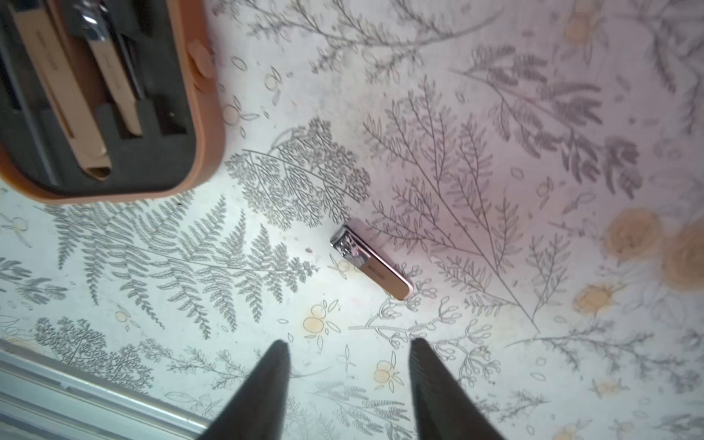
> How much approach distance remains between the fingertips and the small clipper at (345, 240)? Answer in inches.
Roughly 2 inches ahead of the tips.
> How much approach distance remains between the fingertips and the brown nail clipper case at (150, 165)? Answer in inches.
Roughly 2 inches ahead of the tips.
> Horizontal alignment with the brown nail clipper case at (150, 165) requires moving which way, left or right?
Looks like left.
